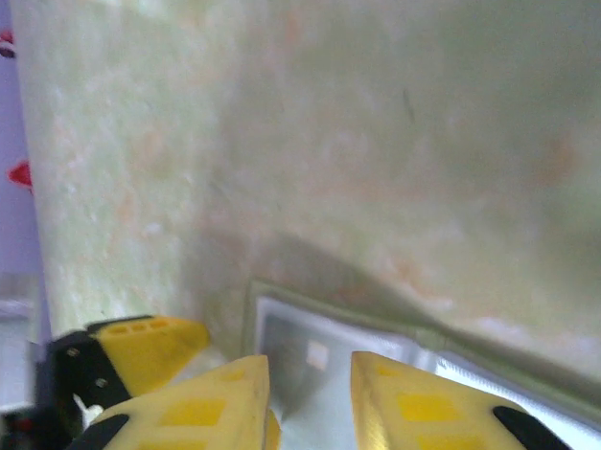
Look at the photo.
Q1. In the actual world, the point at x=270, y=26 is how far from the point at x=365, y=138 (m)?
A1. 0.076 m

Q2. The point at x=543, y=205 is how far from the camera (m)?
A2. 0.113 m

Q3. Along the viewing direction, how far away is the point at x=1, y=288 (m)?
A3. 0.132 m

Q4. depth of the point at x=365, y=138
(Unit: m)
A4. 0.150 m

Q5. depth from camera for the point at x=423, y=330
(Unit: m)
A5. 0.143 m

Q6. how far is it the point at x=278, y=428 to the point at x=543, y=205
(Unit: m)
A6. 0.135 m

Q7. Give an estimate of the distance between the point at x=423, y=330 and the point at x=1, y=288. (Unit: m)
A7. 0.155 m

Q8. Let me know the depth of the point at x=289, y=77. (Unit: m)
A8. 0.172 m

